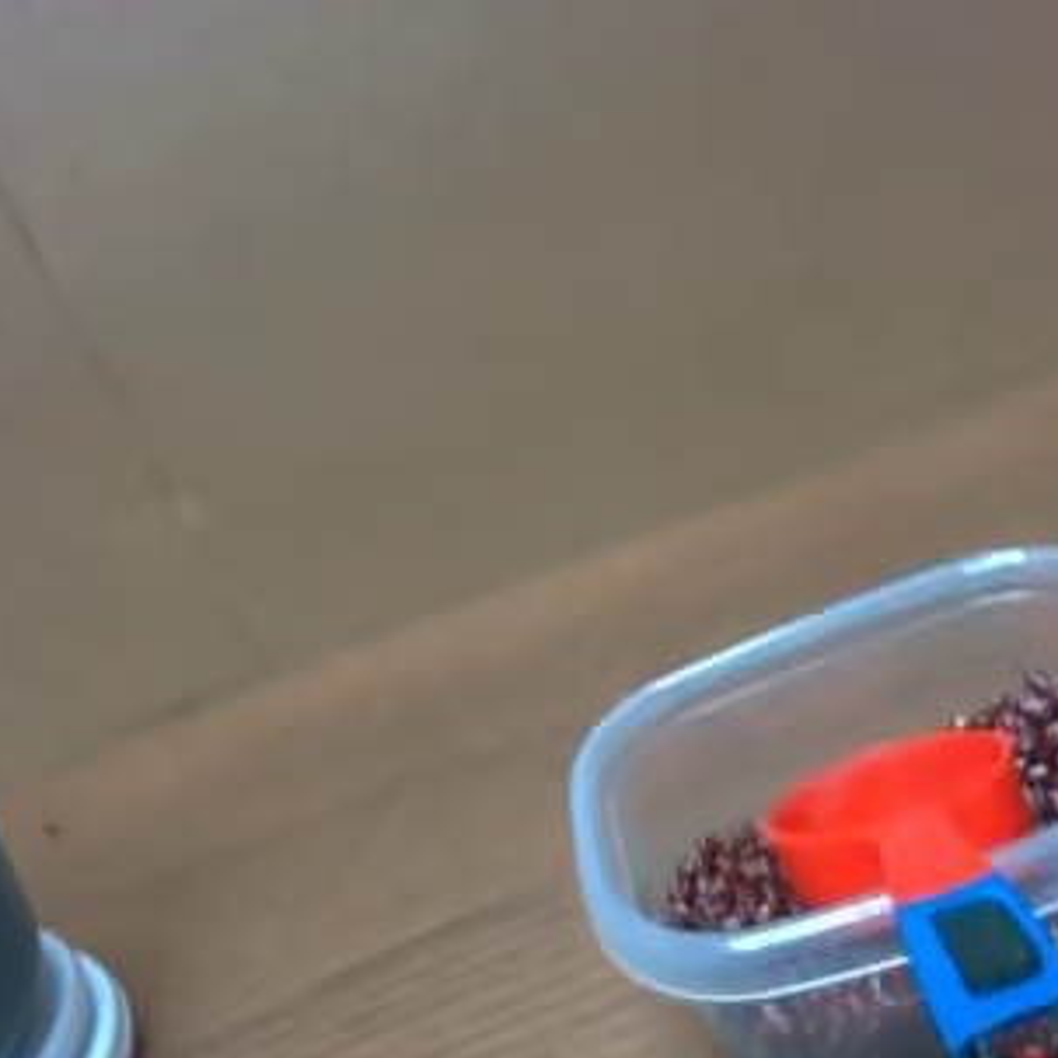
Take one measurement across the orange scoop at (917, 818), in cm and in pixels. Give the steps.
Actual size ≈ 5.7 cm
Opposite edges: (779, 853), (1020, 792)
Apparent size = √((1020 − 779)² + (853 − 792)²) = 249 px
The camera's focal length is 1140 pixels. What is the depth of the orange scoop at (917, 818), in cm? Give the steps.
Depth = focal length × actual size ÷ apparent size = 1140 × 5.7 ÷ 249 = 26.1 cm
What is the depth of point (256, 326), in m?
0.550
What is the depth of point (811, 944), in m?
0.231
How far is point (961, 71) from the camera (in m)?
0.515
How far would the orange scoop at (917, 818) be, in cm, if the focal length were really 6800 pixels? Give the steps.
Depth = focal length × actual size ÷ apparent size = 6800 × 5.7 ÷ 249 = 155.7 cm
